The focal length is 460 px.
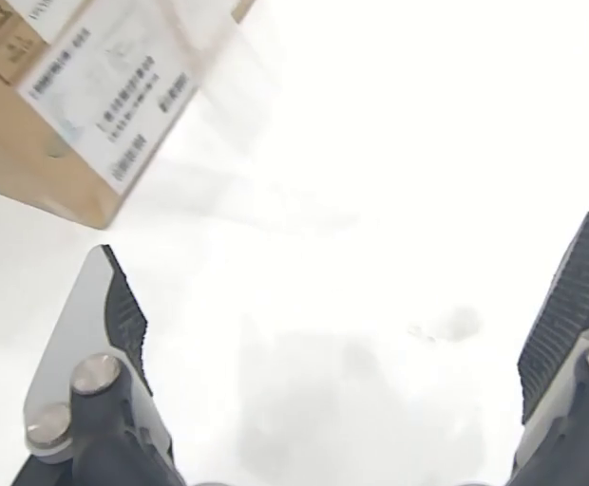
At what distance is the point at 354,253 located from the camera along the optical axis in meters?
0.27

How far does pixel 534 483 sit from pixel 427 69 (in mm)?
293

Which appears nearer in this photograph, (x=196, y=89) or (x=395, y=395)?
(x=395, y=395)

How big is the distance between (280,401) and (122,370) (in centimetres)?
17.1

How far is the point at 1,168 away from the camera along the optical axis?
266mm

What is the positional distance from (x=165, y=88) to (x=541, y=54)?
258 millimetres

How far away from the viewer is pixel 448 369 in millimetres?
232

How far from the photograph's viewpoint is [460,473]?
215 millimetres

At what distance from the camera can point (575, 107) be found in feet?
0.89

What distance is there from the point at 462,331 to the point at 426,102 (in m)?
0.15

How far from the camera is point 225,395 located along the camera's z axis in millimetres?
254

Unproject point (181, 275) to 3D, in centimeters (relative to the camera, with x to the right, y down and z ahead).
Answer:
(-6.6, 2.2, 28.6)

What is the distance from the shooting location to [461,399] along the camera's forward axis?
0.740 feet

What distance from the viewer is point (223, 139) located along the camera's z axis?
0.32m

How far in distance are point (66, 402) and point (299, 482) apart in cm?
17.1

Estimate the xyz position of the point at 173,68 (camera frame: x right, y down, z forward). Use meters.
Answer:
(-0.079, -0.108, 0.299)

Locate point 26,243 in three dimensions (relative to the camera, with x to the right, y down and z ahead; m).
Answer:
(-0.170, 0.002, 0.319)

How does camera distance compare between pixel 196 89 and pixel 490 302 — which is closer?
pixel 490 302

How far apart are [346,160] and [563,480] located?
0.24 m

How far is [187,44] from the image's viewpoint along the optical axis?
0.980 ft
